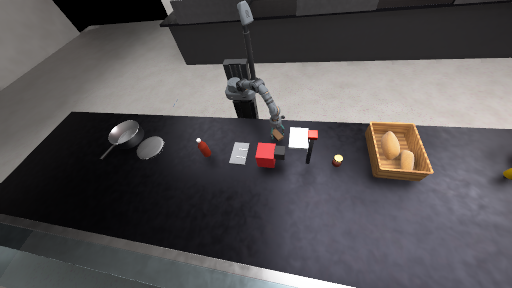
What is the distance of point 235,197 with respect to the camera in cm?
141.7

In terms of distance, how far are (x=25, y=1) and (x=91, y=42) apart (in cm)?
161.1

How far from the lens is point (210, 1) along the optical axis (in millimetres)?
3146

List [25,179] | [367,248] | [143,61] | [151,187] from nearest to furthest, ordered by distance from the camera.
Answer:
[367,248]
[151,187]
[25,179]
[143,61]

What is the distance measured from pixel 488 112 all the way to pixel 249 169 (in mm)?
3592

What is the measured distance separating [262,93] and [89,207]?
169.6cm

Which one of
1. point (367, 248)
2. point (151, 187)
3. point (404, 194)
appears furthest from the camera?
point (151, 187)

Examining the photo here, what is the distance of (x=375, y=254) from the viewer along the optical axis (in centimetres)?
110.2

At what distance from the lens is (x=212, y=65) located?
4.289 metres

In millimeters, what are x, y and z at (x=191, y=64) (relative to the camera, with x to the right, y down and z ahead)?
(-1537, -1894, 4411)

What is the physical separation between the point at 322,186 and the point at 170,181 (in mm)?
1236

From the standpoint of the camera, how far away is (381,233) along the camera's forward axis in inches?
45.62

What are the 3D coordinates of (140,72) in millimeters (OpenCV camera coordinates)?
(-2830, -1752, 4536)

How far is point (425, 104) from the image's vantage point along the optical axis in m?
2.855

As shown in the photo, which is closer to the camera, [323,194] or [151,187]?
[323,194]

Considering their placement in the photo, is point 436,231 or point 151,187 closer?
point 436,231

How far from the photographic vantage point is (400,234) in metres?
1.143

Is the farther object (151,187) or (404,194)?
(151,187)

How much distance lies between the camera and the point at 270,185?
1.435 meters

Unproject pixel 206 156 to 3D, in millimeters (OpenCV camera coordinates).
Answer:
(-442, 112, 1652)

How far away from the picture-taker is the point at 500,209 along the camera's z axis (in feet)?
3.768

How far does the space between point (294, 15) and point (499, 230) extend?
3.477 meters

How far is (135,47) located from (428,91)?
7014 mm
